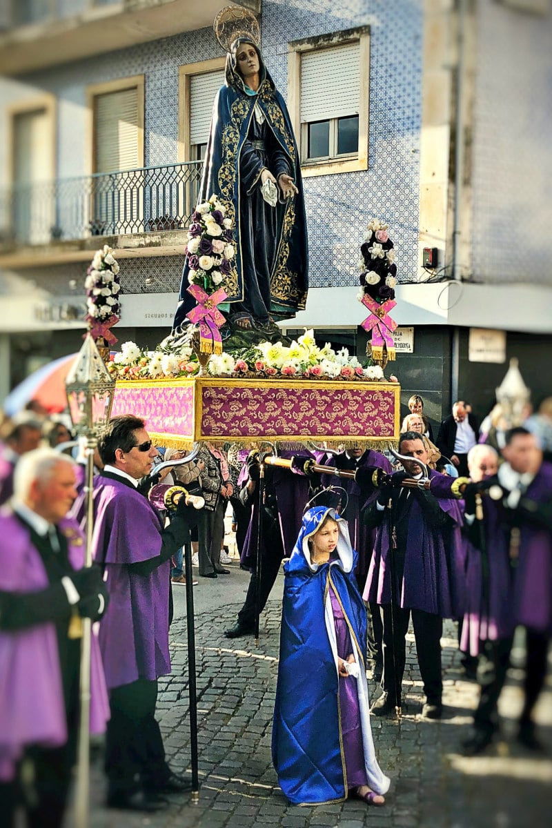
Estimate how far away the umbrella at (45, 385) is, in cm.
309.2
